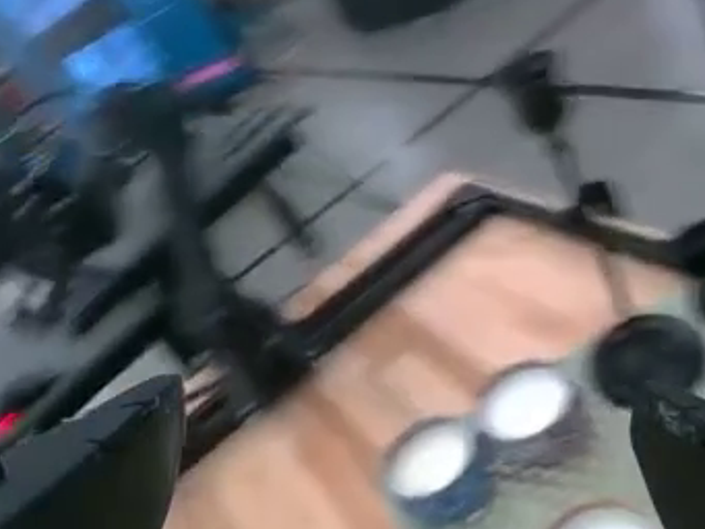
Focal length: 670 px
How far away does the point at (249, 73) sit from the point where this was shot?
About 39.5 in.
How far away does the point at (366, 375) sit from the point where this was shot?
About 30.3 in.
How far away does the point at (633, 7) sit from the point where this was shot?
About 121.2 in.
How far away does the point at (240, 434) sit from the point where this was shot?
About 31.6 in.
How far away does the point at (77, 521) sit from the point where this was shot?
About 2.8 in.
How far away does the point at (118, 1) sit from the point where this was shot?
About 40.6 in.
